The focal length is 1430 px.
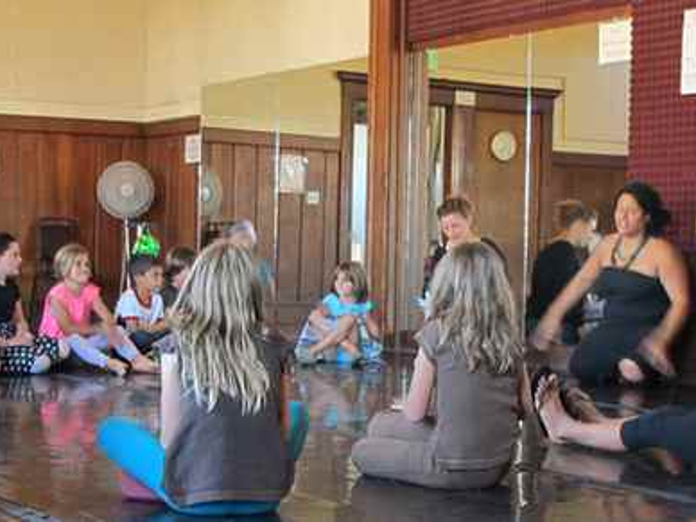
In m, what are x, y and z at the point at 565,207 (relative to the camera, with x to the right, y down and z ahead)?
(1.31, -0.32, 8.59)

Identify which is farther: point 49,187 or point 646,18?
point 49,187

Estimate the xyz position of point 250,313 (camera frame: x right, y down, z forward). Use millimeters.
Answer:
(-261, 139, 3807)

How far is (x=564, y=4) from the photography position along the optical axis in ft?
28.4

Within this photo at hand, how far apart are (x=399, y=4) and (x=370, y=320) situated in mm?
2488

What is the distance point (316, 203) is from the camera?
11.4 metres

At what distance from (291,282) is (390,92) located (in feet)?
7.56

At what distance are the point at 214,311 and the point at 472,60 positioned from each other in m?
6.01

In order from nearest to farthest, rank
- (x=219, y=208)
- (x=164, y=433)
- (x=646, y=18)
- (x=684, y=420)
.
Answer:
(x=164, y=433)
(x=684, y=420)
(x=646, y=18)
(x=219, y=208)

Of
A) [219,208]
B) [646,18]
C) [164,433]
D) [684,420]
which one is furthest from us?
[219,208]

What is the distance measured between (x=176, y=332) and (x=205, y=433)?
0.28m

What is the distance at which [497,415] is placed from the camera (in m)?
4.29

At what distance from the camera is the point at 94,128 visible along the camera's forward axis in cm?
1353

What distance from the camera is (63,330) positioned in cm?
801

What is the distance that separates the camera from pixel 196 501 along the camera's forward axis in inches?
153

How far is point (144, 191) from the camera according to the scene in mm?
13116

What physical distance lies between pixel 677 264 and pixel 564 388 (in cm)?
230

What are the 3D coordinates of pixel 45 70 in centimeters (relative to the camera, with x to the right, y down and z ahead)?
(-283, -178, 1335)

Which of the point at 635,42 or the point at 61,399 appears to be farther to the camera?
the point at 635,42

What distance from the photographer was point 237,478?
12.7 feet

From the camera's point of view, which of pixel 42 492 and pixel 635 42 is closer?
pixel 42 492

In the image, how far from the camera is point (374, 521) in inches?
158

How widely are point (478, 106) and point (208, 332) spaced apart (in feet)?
19.5
